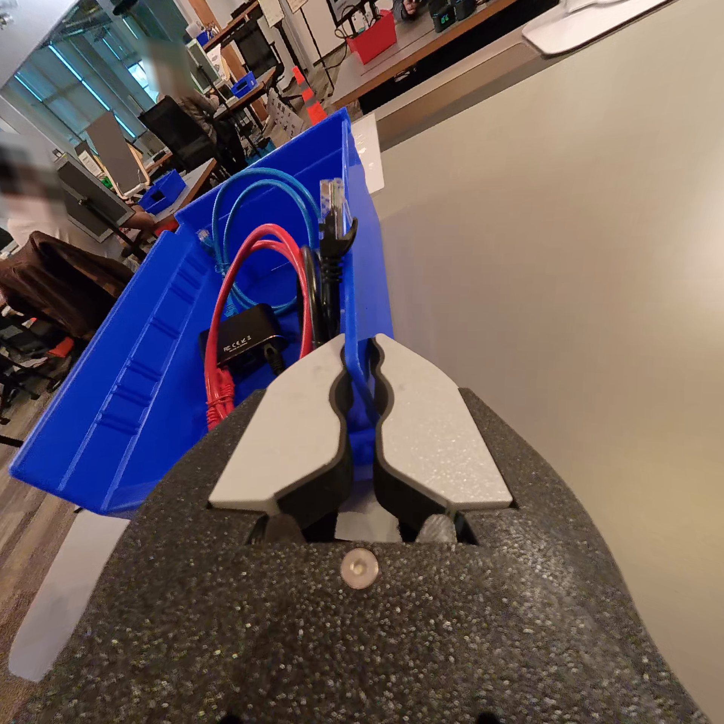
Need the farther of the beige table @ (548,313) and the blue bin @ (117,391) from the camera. The blue bin.
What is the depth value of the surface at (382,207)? 0.350 m.
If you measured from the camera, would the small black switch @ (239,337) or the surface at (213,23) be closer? The small black switch @ (239,337).
